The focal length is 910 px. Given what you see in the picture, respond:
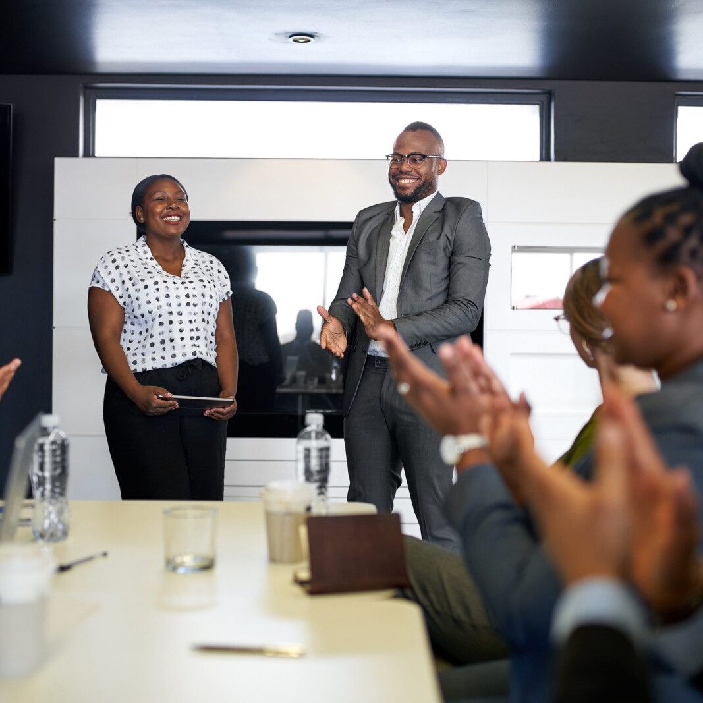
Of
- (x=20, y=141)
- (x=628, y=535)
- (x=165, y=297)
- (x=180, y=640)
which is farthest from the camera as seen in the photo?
(x=20, y=141)

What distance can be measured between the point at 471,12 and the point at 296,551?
319 centimetres

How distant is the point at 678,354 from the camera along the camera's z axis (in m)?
1.02

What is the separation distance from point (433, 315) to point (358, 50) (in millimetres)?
2198

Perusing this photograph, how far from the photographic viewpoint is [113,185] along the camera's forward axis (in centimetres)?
439

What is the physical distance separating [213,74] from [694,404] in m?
4.56

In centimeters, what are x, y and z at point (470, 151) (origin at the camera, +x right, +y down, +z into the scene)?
(67, -112, 511)

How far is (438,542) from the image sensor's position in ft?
9.29

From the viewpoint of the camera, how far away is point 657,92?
5.06 meters

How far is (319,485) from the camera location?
1721mm

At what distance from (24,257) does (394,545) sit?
419 centimetres

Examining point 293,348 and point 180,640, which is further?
point 293,348

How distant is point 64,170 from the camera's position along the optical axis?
441 cm

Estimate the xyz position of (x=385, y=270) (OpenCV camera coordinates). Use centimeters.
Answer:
(11, -27, 303)

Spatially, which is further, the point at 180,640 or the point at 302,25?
the point at 302,25

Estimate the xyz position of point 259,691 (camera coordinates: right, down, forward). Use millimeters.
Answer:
(-93, 347, 926)

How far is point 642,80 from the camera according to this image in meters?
5.04

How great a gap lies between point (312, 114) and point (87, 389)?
79.0 inches

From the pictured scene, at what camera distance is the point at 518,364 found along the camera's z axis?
429 centimetres

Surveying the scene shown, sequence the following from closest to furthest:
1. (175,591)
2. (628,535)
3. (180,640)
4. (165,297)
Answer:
(628,535)
(180,640)
(175,591)
(165,297)

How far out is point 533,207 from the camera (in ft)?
14.4

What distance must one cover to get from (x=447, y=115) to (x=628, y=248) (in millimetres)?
4273

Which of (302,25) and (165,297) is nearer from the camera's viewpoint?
(165,297)
